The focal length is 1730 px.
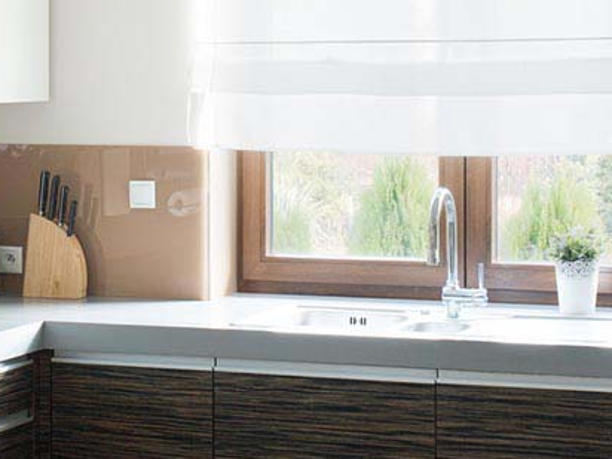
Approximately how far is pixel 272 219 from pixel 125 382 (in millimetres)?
958

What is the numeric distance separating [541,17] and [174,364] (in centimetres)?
135

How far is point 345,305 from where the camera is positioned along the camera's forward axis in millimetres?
4941

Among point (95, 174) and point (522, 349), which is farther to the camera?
point (95, 174)

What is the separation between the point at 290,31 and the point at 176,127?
0.46 meters

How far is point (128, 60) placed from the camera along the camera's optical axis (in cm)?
509

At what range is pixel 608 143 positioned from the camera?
4.64 metres

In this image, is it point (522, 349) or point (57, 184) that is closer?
point (522, 349)

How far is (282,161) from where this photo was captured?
5183mm

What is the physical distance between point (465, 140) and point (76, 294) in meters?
1.23

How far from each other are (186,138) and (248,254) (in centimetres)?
42

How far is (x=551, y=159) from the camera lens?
492 cm

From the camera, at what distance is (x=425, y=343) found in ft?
13.7

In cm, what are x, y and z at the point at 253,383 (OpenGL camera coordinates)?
(-13, -39, -434)

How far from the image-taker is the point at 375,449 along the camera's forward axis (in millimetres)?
4253

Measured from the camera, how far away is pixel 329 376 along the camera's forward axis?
14.1 ft

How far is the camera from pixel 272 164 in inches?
204

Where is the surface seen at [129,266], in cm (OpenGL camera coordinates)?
(-52, -11, -512)

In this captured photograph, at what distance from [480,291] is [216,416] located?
88cm

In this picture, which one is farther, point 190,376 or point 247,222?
point 247,222

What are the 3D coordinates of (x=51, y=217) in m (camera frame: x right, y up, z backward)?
(-0.76, 0.04, -5.12)
